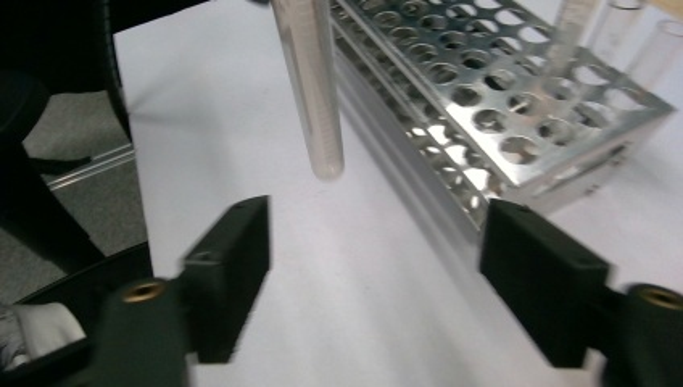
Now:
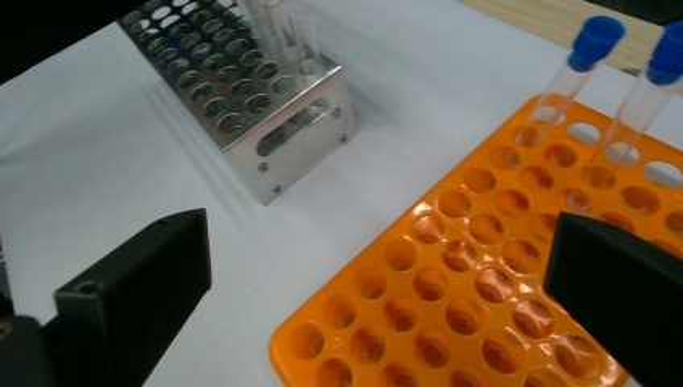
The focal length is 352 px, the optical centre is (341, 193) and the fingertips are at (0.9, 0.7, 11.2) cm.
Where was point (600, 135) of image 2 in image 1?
out of view
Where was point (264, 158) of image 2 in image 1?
[533, 200]
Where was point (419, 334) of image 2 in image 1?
out of view
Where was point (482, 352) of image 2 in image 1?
out of view
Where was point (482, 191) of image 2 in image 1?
out of view
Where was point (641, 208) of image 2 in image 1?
out of view
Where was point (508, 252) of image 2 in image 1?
out of view
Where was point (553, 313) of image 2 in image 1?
out of view
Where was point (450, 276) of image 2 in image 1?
out of view
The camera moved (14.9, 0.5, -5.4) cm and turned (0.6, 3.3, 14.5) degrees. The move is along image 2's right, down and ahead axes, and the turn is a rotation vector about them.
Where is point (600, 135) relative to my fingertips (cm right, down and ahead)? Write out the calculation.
Match in image 1: out of view, so can't triangulate
Depth by eye ≈ 20.9 cm
Right of the camera ≈ 15.6 cm
Down from the camera ≈ -3.5 cm
Offset = (right, down, depth) − fingertips = (15.6, -3.5, 20.9) − (0.9, 0.7, 11.2) = (14.7, -4.2, 9.7) cm
Between the fingers? no
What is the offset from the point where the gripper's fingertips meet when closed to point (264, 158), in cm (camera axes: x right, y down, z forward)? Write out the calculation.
Match in image 1: (533, 200)
Lens distortion: small
With the camera's turn undone = (533, 200) rotated by (-0.6, -3.3, -14.5) degrees = (504, 159)
Shift in x = 504 − 264 = 240 px
Pixels from centre = 504 − 341 = 163 px
Depth = (focal length × move right − pixels from centre × move ahead) ÷ shift = (352 × 14.9 − 163 × (-5.4)) ÷ 240 = (5244.8 − (-880.2)) ÷ 240 = 6125 ÷ 240 = 25.5 cm
Right of the camera = (x − centre x) × depth ÷ focal length = (264 − 341) × 25.5 ÷ 352 = -5.6 cm
Down from the camera = (y − centre y) × depth ÷ focal length = (158 − 193) × 25.5 ÷ 352 = -2.5 cm
Offset = (right, down, depth) − fingertips = (-5.6, -2.5, 25.5) − (0.9, 0.7, 11.2) = (-6.5, -3.2, 14.3) cm
Between the fingers? no
